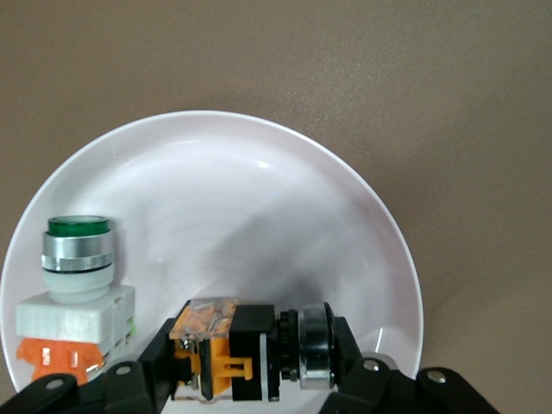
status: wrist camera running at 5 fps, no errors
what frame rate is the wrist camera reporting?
The wrist camera is reporting 5 fps.
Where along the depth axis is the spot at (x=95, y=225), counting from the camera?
About 13.9 centimetres.
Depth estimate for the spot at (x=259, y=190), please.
Roughly 15.1 centimetres from the viewpoint.
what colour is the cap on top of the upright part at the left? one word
Green
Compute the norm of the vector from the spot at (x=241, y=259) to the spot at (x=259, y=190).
Best guess: 3.4 centimetres.
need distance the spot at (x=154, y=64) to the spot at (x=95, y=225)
Just about 7.6 centimetres.
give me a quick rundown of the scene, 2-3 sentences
A round white plate sits on a plain brownish surface. Two push-button-style electrical parts are on or over it, one upright at the left and one lying sideways near the bottom centre. Black gripper fingers reach in from the bottom edge on either side of the sideways part.
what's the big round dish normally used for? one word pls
Eating
